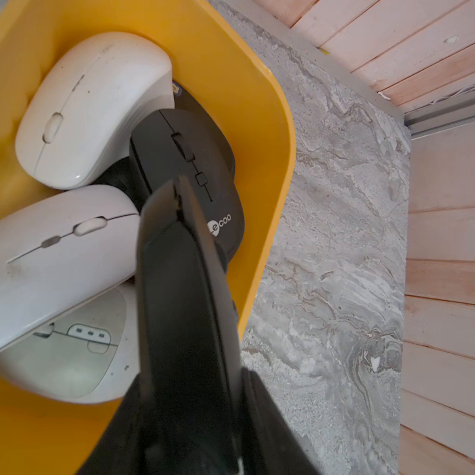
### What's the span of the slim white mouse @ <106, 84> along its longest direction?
Based on the photo, the length of the slim white mouse @ <106, 84> is estimated at 10.2 centimetres.

